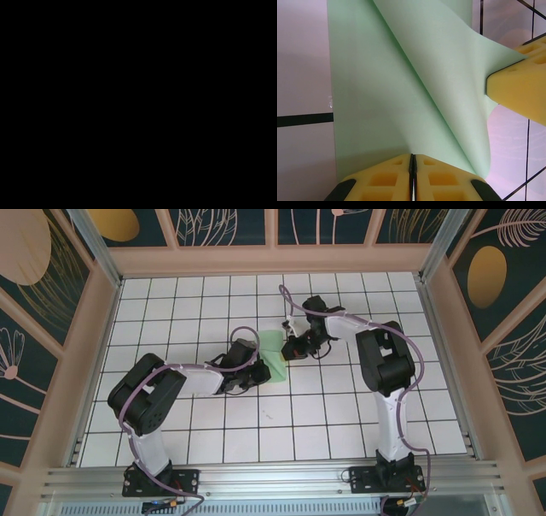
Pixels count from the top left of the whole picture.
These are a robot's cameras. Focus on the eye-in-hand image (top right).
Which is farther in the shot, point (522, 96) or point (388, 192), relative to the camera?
point (522, 96)

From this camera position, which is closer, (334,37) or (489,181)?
(334,37)

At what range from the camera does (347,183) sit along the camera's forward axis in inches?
2.39

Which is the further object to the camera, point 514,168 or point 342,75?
point 514,168

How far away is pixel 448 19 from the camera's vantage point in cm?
8.0

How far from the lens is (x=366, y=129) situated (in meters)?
0.081

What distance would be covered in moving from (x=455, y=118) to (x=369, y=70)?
5.5 centimetres

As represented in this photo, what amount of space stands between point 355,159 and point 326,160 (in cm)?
1.3

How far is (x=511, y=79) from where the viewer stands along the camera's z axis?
0.089 metres

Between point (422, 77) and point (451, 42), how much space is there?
2.3 centimetres

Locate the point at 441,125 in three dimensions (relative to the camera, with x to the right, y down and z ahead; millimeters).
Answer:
(20, 16, 109)

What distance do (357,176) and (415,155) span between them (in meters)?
0.033

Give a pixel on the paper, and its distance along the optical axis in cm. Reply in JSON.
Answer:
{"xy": [382, 84], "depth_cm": 8.4}

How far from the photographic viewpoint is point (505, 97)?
0.096 meters

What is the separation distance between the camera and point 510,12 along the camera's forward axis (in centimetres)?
15.6

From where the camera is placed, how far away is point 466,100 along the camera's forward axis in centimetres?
9.5

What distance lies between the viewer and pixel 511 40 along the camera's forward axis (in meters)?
0.160

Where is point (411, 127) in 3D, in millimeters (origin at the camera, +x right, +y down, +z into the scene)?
(1, 15, 95)
